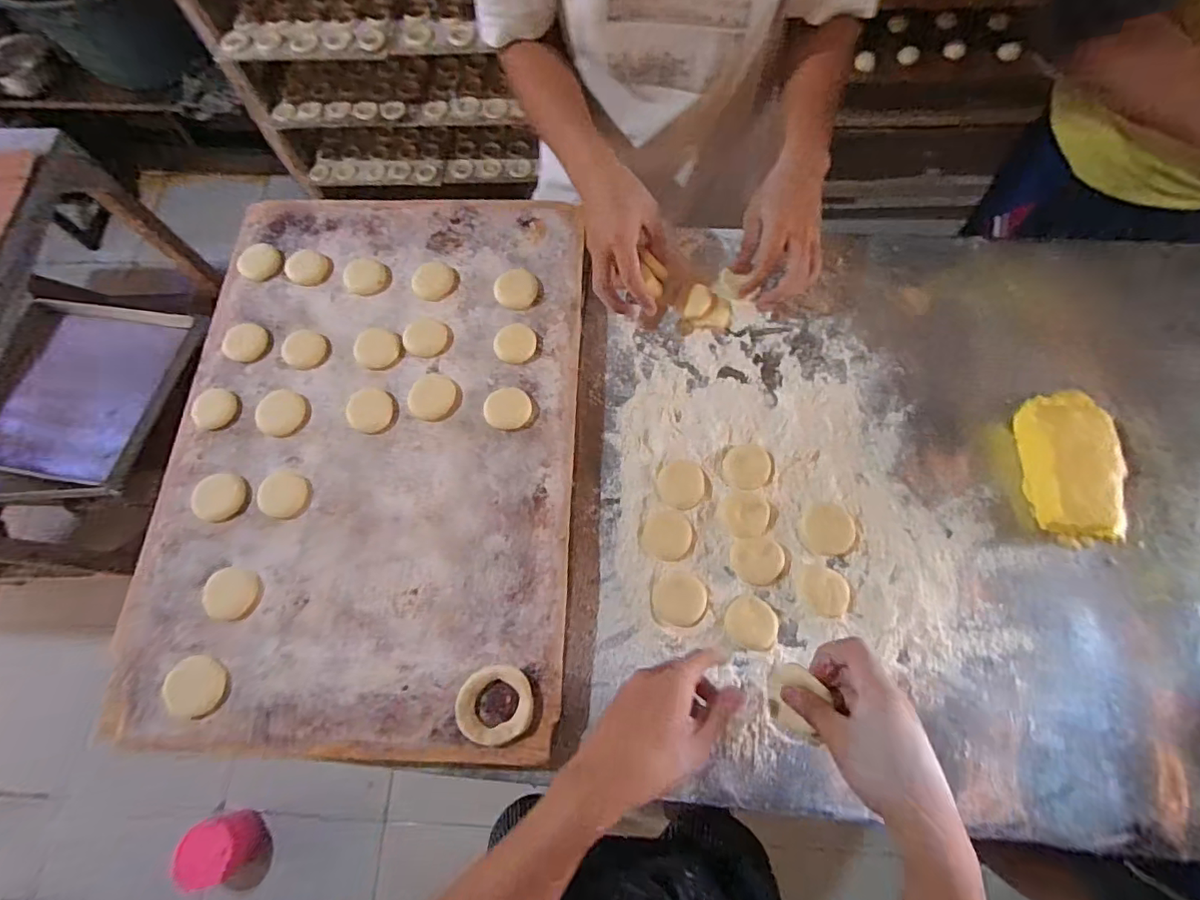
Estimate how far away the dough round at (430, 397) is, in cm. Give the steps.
Edge pixels: (406, 398), (460, 398)
Real span ≈ 5.8 cm
Span in pixels = 460 - 406 = 54 px
Focal length ≈ 540 px
Distance = focal length × real span / span in pixels = 540 × 5.8 / 54 = 58.0 cm
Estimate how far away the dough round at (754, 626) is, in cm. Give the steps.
Edge pixels: (751, 594), (751, 650)
Real span ≈ 5.5 cm
Span in pixels = 650 - 594 = 56 px
Distance = focal length × real span / span in pixels = 540 × 5.5 / 56 = 53.0 cm
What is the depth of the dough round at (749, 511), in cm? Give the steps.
Edge pixels: (720, 514), (772, 514)
Real span ≈ 5.3 cm
Span in pixels = 772 - 720 = 52 px
Distance = focal length × real span / span in pixels = 540 × 5.3 / 52 = 55.0 cm
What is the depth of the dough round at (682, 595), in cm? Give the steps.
Edge pixels: (679, 570), (679, 628)
Real span ≈ 5.7 cm
Span in pixels = 628 - 570 = 58 px
Distance = focal length × real span / span in pixels = 540 × 5.7 / 58 = 53.1 cm
